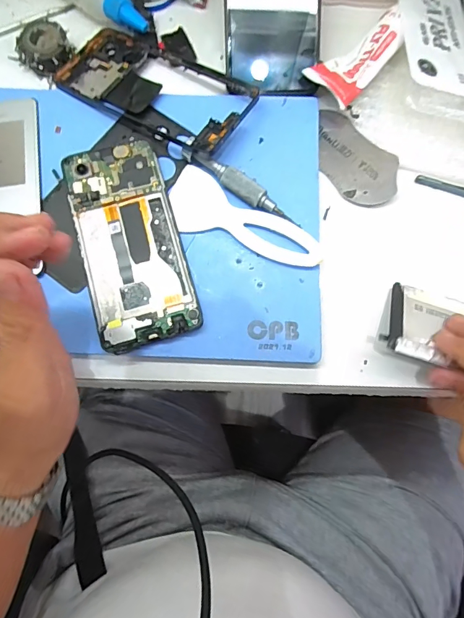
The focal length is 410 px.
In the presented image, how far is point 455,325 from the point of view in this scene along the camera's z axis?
0.900ft

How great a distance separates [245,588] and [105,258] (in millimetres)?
263

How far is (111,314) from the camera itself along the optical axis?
28.9cm

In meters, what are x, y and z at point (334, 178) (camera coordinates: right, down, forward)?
(0.083, -0.106, 0.329)

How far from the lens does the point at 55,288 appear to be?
29.6 centimetres

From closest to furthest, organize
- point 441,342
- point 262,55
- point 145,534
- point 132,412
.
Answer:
point 441,342 < point 262,55 < point 145,534 < point 132,412

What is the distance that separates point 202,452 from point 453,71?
1.434ft

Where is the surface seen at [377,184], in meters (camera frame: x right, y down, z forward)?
(0.116, -0.100, 0.325)

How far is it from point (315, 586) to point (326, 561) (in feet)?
0.253

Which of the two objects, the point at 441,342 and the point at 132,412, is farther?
the point at 132,412

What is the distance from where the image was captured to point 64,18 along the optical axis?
1.205 feet

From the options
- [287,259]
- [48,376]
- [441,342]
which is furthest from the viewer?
[287,259]

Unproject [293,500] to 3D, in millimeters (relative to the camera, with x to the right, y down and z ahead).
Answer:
(66, 205, 433)

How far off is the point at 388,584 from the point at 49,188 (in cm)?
46.1

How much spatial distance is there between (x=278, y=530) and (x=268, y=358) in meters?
0.210

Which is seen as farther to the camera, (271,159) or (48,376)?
(271,159)

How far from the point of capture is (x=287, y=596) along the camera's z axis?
297mm

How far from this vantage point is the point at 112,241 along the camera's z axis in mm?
304

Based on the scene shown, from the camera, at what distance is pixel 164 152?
327 millimetres

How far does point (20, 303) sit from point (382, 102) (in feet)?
1.081

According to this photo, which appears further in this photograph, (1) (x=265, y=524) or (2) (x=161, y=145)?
(1) (x=265, y=524)

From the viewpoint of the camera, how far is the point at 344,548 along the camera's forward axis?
39.5 centimetres

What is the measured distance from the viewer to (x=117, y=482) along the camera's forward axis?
0.413 meters
